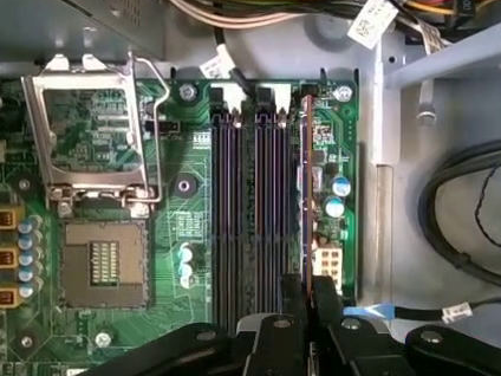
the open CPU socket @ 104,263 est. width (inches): 1.5
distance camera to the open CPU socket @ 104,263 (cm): 21.7
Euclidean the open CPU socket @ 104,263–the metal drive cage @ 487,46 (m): 0.185
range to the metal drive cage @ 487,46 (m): 0.114
